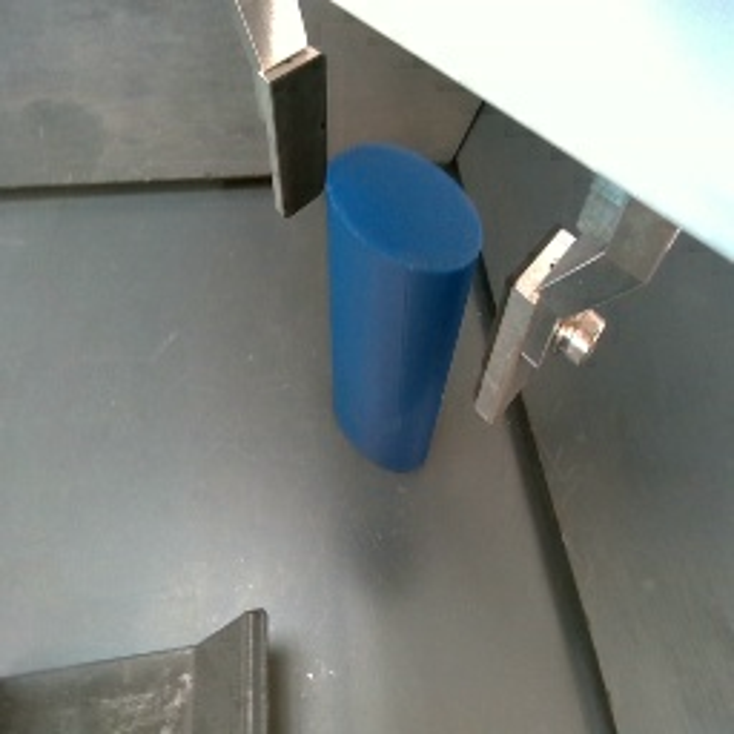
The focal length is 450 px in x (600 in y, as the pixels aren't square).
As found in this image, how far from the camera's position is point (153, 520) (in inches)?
7.68

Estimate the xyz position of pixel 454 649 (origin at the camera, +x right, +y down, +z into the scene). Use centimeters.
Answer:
(3.8, 8.3, 17.6)

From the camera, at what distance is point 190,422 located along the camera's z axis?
0.708 ft

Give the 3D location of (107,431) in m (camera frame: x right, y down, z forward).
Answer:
(-0.119, 0.022, 0.212)

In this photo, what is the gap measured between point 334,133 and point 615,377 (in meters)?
0.193

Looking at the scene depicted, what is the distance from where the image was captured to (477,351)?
238mm

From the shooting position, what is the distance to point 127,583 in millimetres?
183

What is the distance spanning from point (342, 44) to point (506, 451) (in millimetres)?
203

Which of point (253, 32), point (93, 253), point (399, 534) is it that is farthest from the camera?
point (93, 253)

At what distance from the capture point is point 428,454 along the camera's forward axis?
213 millimetres

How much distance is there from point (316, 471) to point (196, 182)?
17.4 cm

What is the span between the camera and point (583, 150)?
0.072 metres

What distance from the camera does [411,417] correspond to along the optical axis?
0.576 feet

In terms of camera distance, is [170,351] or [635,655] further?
[170,351]

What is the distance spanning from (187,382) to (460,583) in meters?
0.148

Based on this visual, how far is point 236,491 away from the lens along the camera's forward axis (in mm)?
202

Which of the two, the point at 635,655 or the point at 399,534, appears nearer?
the point at 635,655

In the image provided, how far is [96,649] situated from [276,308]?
0.143m

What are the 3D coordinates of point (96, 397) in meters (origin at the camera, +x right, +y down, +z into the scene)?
(-0.129, 0.010, 0.220)

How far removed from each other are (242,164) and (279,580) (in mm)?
193

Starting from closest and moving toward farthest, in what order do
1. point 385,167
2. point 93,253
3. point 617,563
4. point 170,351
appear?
point 385,167 → point 617,563 → point 170,351 → point 93,253

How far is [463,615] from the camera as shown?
18.2 centimetres

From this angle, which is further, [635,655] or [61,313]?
[61,313]
